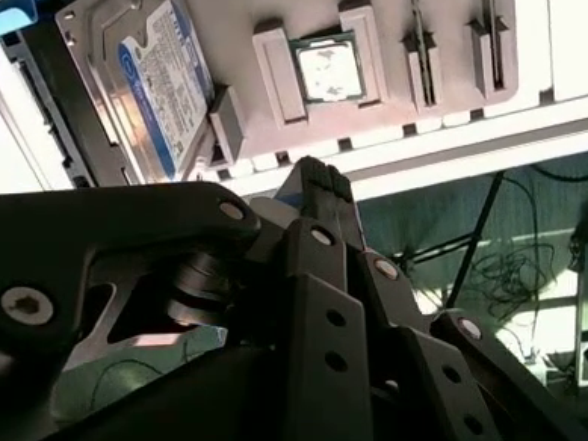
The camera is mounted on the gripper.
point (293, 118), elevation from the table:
1.7 centimeters
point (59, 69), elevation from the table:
15.5 centimeters
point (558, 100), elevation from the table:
0.0 centimeters
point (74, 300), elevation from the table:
28.4 centimeters
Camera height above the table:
34.2 centimeters
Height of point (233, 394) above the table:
28.6 centimeters
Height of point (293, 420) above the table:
29.5 centimeters
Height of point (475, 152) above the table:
0.0 centimeters
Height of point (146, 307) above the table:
25.8 centimeters
